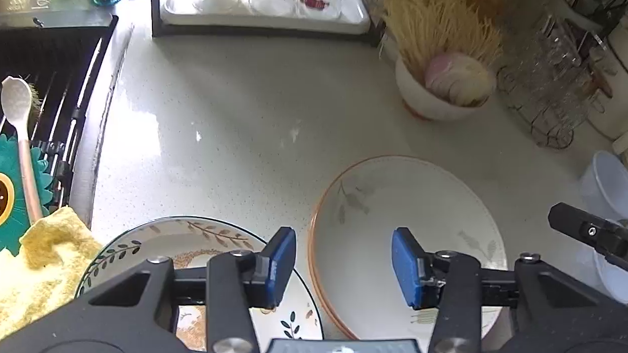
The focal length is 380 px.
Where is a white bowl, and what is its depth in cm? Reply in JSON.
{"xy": [419, 99], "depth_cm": 39.5}
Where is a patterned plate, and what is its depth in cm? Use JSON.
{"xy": [190, 240], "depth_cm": 26.7}
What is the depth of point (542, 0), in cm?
54.8
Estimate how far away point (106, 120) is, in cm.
31.3
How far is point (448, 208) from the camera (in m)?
0.350
